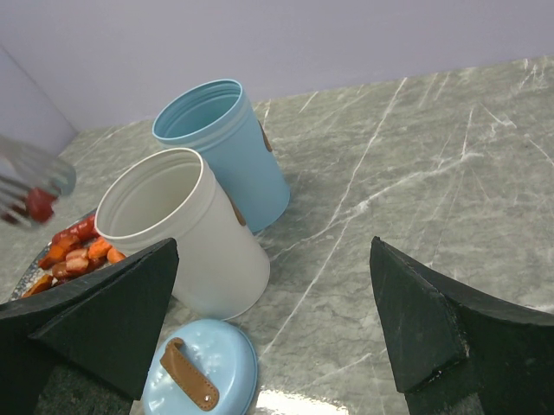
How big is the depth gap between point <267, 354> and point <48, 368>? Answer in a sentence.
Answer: It's 25.0cm deeper.
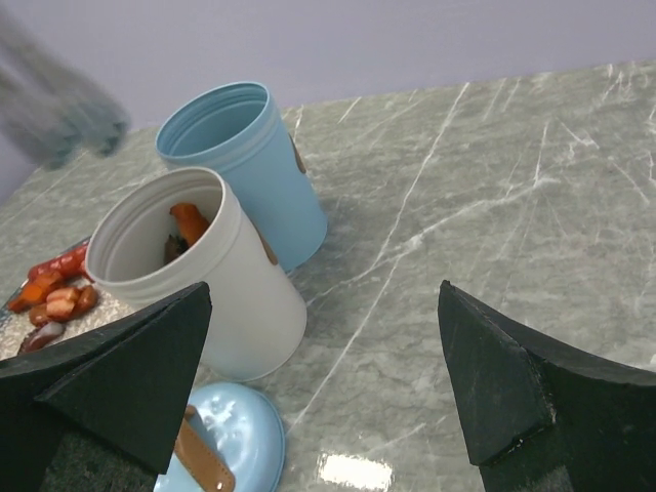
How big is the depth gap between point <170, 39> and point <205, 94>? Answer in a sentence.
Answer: It's 22.6cm deeper.
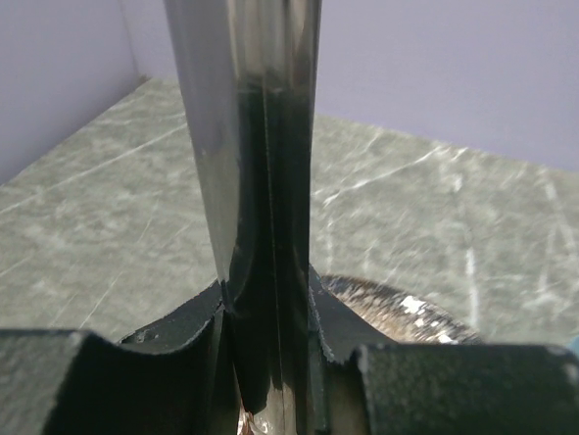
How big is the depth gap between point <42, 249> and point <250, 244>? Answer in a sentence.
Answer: It's 25.9cm deeper.
